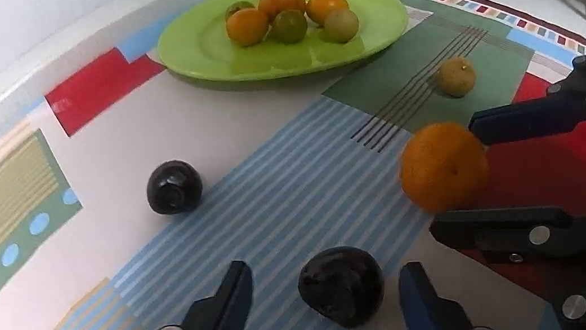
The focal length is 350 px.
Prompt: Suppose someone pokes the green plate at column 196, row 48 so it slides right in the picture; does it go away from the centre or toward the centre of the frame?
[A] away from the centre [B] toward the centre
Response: [B]

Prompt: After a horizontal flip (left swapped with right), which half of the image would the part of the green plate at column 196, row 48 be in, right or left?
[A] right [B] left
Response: [A]

